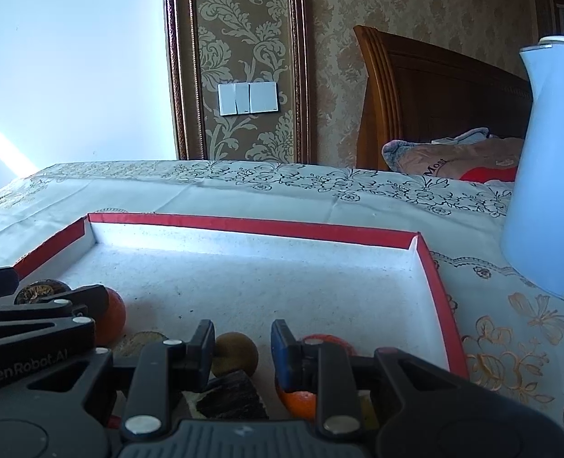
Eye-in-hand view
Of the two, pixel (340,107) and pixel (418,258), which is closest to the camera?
pixel (418,258)
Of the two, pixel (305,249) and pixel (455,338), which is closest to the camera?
pixel (455,338)
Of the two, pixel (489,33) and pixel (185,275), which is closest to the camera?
pixel (185,275)
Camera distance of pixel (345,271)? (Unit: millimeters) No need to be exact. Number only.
270
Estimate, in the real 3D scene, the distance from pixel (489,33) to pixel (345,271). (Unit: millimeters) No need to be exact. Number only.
1961
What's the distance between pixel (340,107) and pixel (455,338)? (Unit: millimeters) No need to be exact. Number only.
1078
